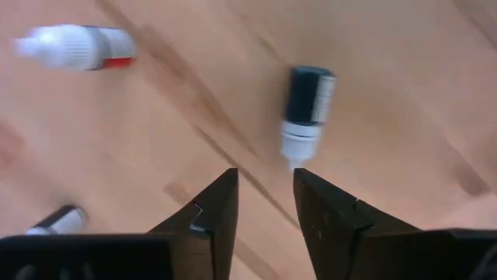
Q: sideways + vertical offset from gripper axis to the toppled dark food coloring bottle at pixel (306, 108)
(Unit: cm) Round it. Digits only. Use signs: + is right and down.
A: +2, -3
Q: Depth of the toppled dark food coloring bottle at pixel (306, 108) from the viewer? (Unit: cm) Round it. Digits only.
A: 12
